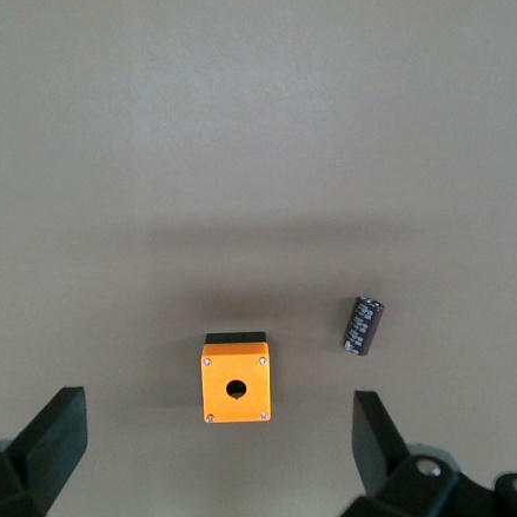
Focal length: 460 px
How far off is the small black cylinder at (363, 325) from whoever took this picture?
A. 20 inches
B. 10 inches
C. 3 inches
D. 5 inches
A. 20 inches

